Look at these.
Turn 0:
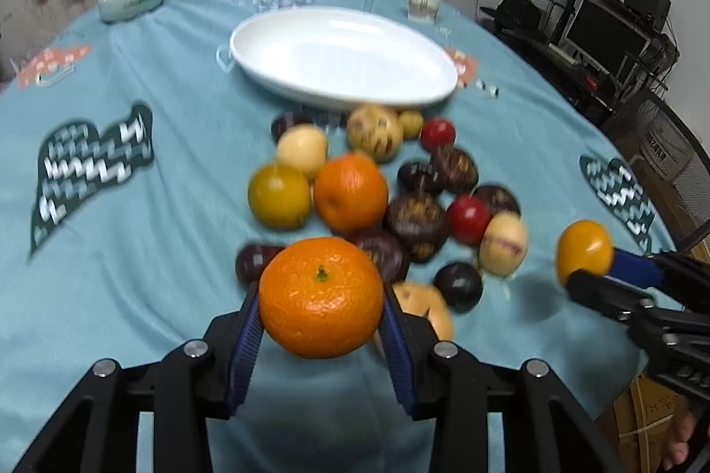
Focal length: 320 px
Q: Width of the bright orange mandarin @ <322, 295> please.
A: Width-wise, the bright orange mandarin @ <322, 295> comes in at 1.6 in.
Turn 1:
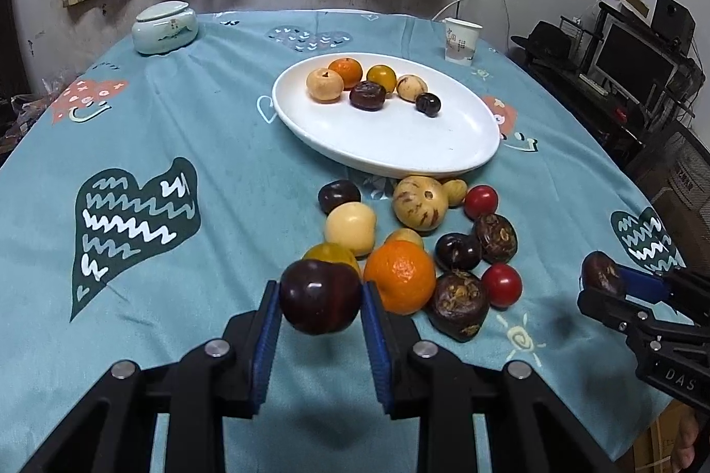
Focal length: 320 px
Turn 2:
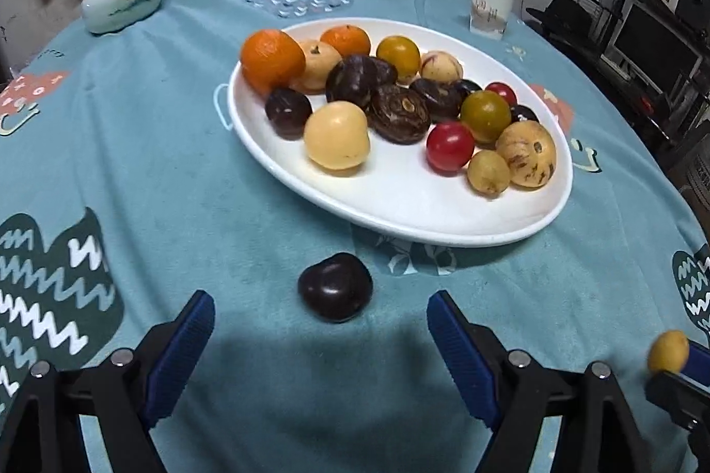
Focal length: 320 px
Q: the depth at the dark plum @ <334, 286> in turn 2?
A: The dark plum @ <334, 286> in turn 2 lies at roughly 5.1 in from the camera.
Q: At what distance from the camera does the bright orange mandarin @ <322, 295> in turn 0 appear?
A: The bright orange mandarin @ <322, 295> in turn 0 lies at roughly 3.7 in from the camera.
